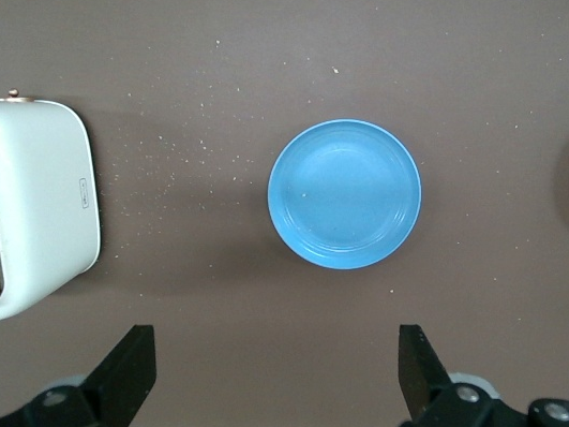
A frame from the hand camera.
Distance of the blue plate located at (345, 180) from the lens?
around 55.2cm
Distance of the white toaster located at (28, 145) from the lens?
around 41.9cm
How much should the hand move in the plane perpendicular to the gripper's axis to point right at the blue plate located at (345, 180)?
6.4cm to the right; 2.3cm up
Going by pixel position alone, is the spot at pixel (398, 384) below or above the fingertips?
below
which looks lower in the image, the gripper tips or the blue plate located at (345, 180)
the gripper tips
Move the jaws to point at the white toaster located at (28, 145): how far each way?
27.2cm to the left; 7.2cm up
